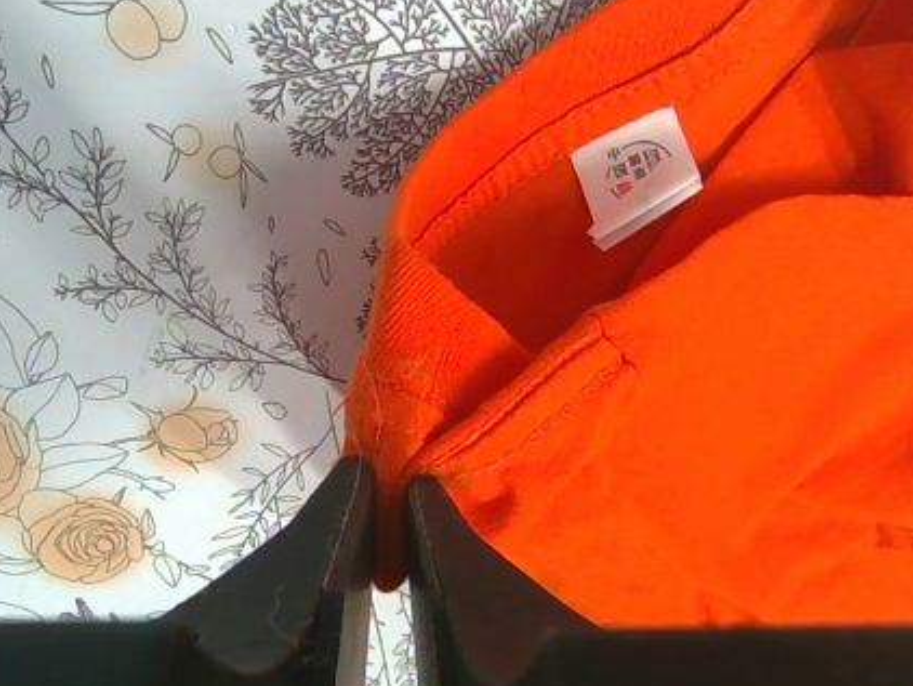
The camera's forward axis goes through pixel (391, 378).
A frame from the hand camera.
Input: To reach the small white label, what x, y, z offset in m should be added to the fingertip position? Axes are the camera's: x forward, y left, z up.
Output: [0.046, -0.058, 0.065]
